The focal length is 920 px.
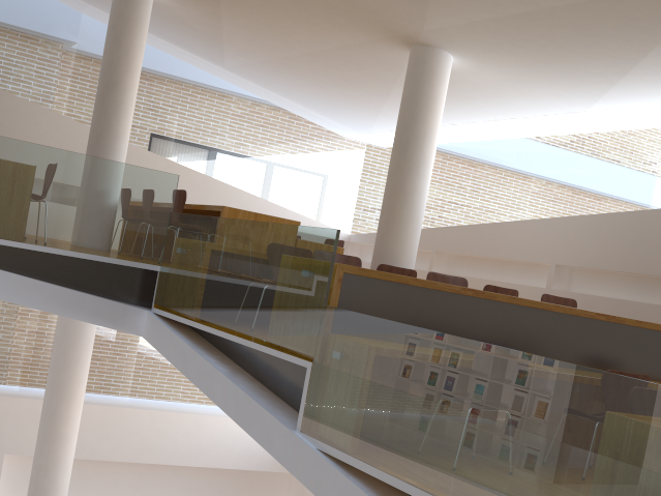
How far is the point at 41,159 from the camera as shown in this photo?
7.08 m

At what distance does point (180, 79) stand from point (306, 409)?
7.96m

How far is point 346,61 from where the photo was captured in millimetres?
10380

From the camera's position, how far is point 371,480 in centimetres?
491

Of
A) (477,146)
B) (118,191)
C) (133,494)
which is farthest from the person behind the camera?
(133,494)

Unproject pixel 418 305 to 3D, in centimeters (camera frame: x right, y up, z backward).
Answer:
(55, -36, -572)

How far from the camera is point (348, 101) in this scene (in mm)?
12109

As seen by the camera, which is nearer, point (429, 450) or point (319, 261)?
point (429, 450)

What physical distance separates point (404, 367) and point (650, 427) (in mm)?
1500

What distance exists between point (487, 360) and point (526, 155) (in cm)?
667

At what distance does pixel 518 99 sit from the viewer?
9.86m

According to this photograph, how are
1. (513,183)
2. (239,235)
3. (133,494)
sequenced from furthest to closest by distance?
1. (133,494)
2. (513,183)
3. (239,235)

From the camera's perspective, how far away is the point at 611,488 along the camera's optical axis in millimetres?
3495

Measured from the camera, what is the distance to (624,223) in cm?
884

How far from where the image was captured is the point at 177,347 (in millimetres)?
6928

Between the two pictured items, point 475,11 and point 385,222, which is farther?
point 385,222

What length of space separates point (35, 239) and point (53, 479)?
382cm

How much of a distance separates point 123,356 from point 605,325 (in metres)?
7.52

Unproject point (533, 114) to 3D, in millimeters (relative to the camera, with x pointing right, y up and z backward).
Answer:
(2222, 1457, -10222)

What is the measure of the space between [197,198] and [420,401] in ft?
27.2

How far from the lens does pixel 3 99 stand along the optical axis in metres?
11.1

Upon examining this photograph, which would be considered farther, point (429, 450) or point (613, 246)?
point (613, 246)

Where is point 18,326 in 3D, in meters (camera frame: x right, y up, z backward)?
(-3.99, -1.00, -11.59)
